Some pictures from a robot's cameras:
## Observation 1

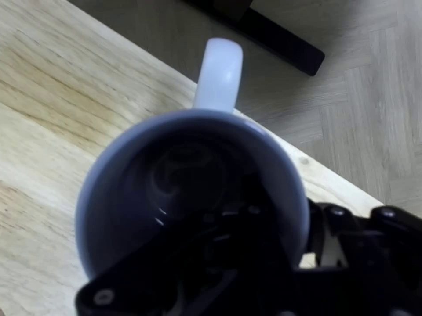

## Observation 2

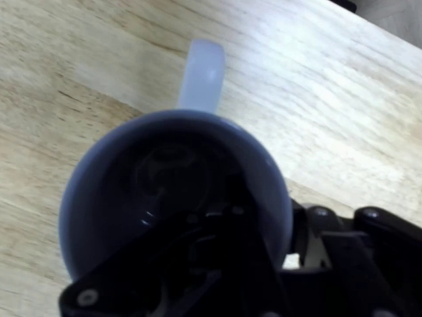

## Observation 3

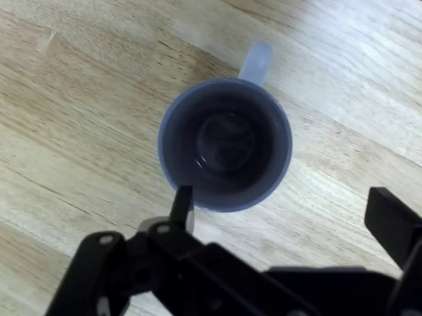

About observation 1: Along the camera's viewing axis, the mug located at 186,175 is 245 mm out.
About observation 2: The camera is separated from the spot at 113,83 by 246 mm.
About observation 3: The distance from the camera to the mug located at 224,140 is 325 mm.
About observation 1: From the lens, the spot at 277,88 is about 941 mm away.
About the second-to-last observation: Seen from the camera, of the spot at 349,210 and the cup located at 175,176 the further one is the spot at 349,210.
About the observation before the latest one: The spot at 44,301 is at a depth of 264 mm.
